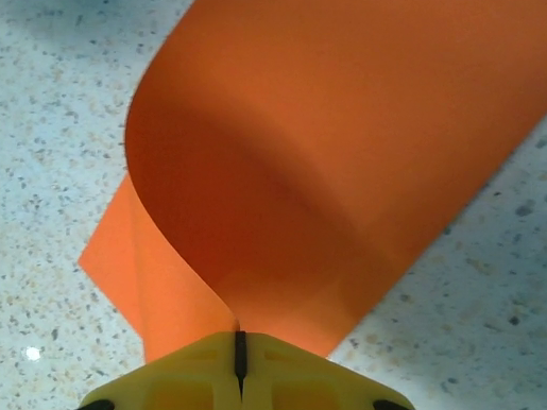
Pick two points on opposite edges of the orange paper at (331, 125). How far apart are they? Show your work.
True span ≈ 10.5 cm
Edge pixels: (193, 4), (444, 224)
Span in the image = √((444 - 193)² + (224 - 4)²) = 334 px
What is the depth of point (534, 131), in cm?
9.9
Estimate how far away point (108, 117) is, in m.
0.16
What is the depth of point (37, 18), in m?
0.18
